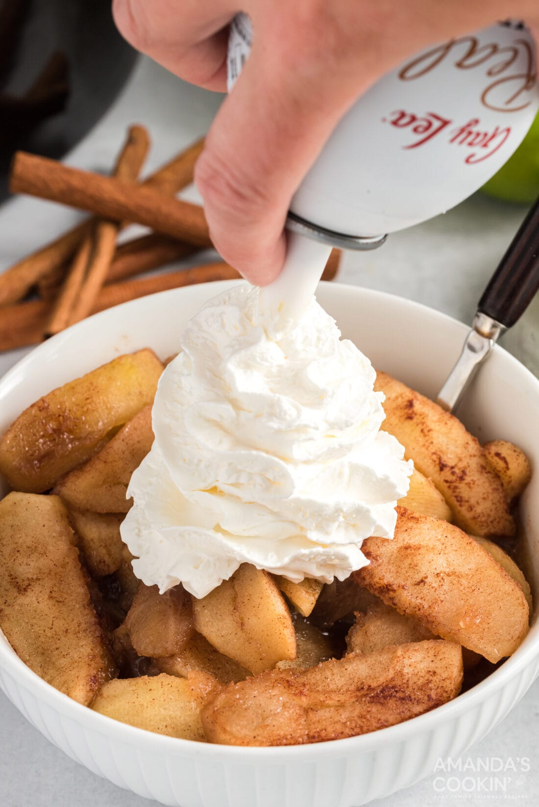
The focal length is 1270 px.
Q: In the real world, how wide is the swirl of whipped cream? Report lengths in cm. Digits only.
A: 6.6
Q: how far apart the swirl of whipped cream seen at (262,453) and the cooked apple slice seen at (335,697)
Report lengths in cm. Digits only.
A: 6.0
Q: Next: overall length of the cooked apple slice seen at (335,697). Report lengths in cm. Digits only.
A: 6.2
